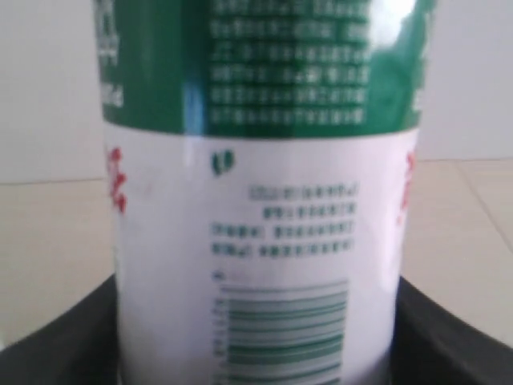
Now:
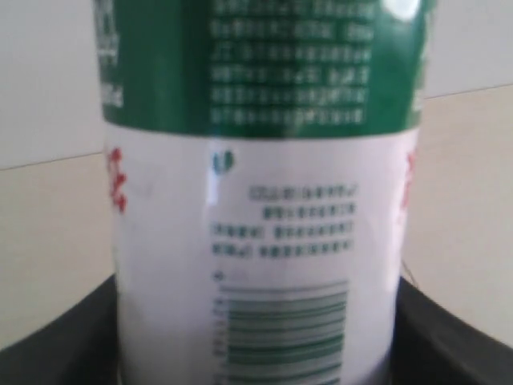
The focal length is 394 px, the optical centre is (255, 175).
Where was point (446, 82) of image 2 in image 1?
out of view
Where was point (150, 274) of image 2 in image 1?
moved
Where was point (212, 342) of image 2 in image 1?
moved
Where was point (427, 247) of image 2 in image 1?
out of view
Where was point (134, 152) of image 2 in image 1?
moved
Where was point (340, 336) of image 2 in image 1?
moved
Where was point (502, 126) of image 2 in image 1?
out of view
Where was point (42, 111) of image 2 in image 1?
hidden
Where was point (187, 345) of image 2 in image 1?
moved
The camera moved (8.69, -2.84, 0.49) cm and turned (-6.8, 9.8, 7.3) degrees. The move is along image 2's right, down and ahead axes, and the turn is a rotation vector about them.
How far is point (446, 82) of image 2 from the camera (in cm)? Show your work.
In image 1: out of view, so can't triangulate
Depth by eye ~ 66.9 cm
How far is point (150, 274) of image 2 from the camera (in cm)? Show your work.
In image 1: it moved, so can't triangulate
Depth by eye ~ 6.7 cm
